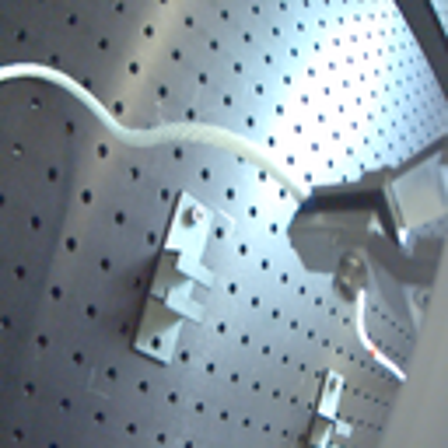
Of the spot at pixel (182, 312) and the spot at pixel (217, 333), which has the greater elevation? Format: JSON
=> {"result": "spot at pixel (182, 312)"}
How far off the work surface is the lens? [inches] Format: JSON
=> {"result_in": 8.9}
